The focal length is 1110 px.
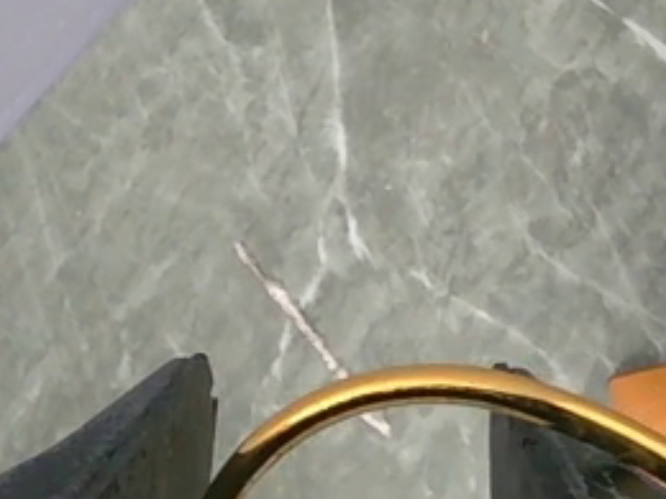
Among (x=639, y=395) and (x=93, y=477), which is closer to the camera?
(x=93, y=477)

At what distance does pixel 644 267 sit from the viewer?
0.426 metres

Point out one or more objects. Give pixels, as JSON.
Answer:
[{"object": "curled gold hook", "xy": [334, 403]}]

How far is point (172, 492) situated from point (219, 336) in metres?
0.356

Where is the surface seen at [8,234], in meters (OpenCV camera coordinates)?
(-0.150, -0.007, 0.522)

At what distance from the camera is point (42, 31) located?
49.2 cm

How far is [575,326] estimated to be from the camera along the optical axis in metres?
0.434

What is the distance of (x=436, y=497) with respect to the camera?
0.451m

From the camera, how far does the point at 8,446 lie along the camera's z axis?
51.9 cm

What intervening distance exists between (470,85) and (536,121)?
0.032m

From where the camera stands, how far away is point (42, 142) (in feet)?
1.697

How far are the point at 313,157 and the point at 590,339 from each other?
0.455 feet

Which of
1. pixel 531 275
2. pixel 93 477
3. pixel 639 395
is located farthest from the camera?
pixel 531 275

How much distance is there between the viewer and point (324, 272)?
470 millimetres

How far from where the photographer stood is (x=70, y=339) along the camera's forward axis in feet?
1.671

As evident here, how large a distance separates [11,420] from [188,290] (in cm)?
11.0

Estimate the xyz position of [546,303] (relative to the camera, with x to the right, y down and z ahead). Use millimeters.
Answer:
(86, 21, 438)
